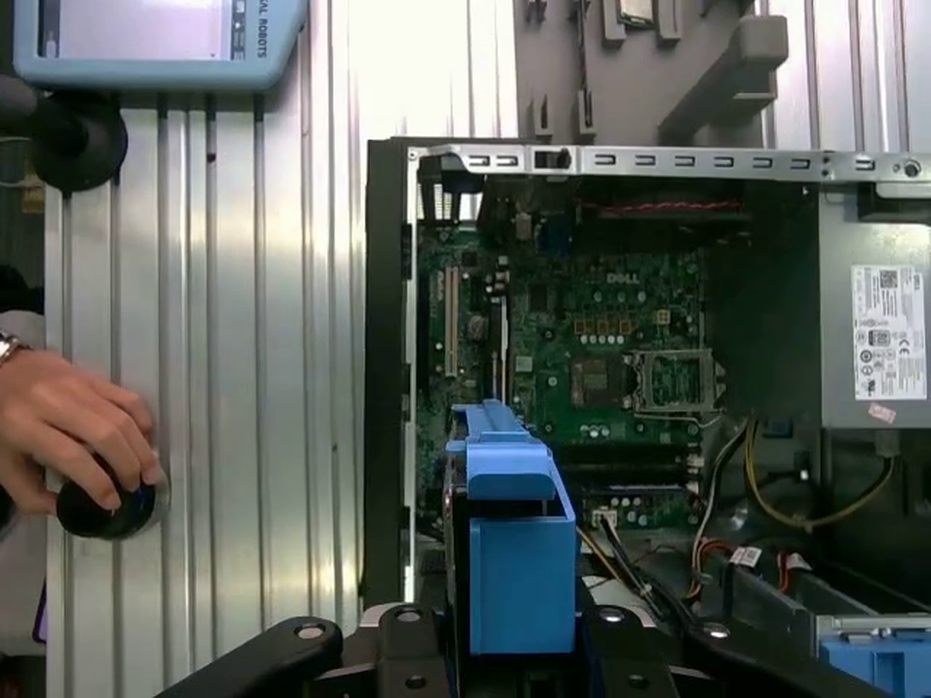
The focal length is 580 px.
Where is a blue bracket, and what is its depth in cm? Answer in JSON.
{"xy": [521, 556], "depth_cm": 11.4}
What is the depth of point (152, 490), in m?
0.45
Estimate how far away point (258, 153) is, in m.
0.49
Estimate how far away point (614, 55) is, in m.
0.49
